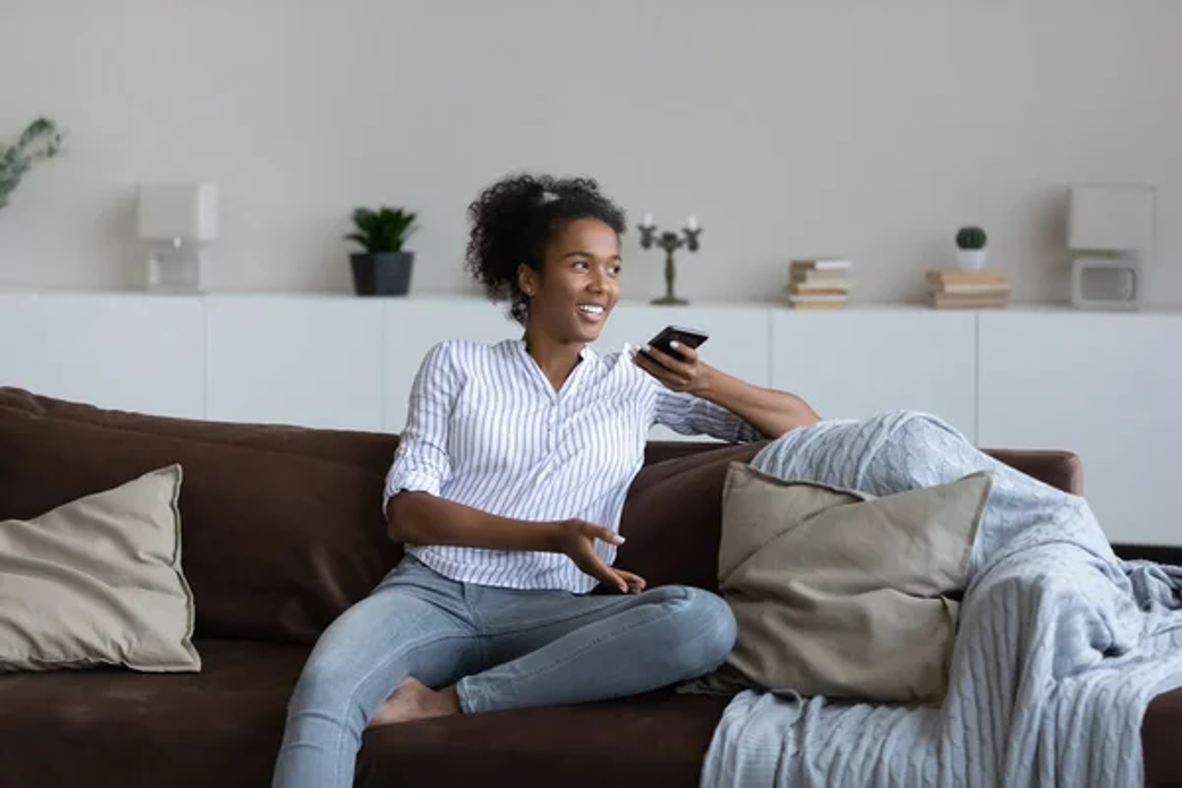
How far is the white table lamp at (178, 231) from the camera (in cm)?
585.9
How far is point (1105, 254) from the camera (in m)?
5.48
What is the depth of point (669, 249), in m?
5.68
